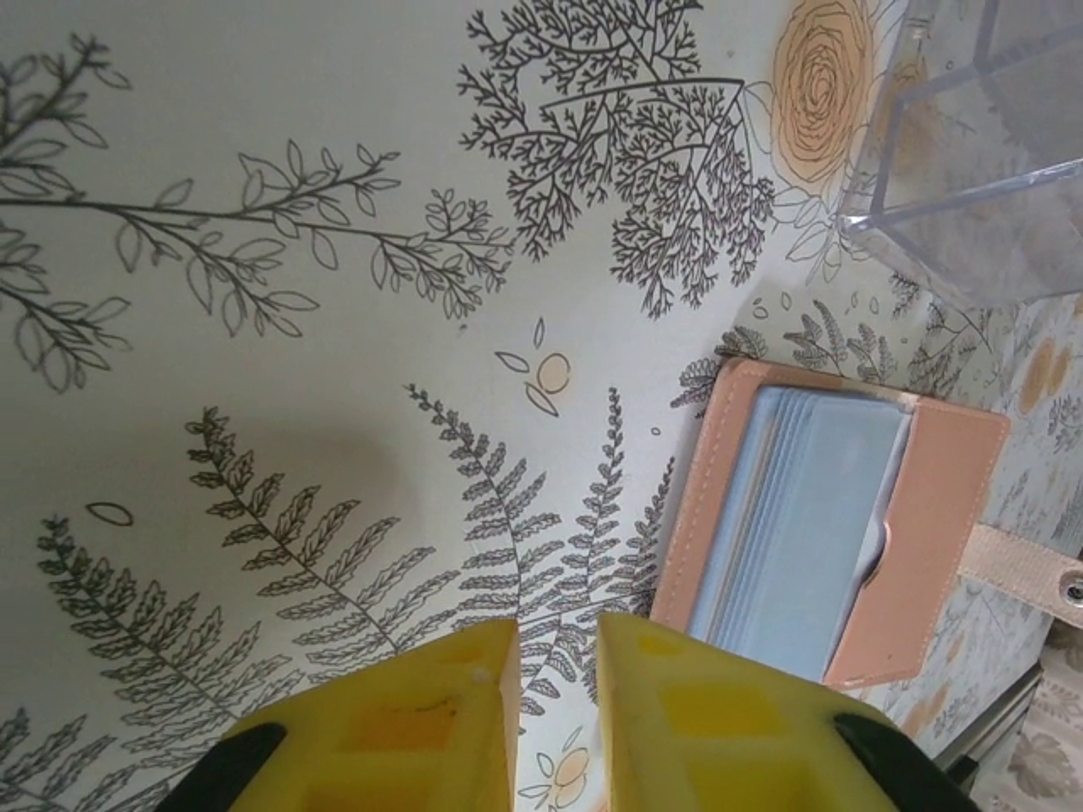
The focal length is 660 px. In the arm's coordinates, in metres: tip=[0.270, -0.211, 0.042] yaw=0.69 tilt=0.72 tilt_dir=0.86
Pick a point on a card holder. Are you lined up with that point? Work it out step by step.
Card holder: at (830, 526)
Going straight down, the gripper lands at: (451, 566)
Gap right in the picture ~ 0.105 m
Gap up in the picture ~ -0.025 m (as if seen from straight overhead; perspective puts the point's pixel above the landing spot)
Picture right, in the arm's axes = (cos(yaw), sin(yaw)) = (cos(0.69), sin(0.69)) = (0.771, 0.637)
Picture up, in the arm's axes = (-sin(yaw), cos(yaw)) = (-0.637, 0.771)
Move = gap right * picture right + gap up * picture up = 0.105 * (0.771, 0.637) + (-0.025) * (-0.637, 0.771) = (0.097, 0.048) m
Goal = tip + move = (0.270, -0.211) + (0.097, 0.048) = (0.367, -0.163) m
Length of the move = sqrt(0.097**2 + 0.048**2) = 0.108 m
Lined up (within 0.02 m)? 0.108 >= 0.02, so no
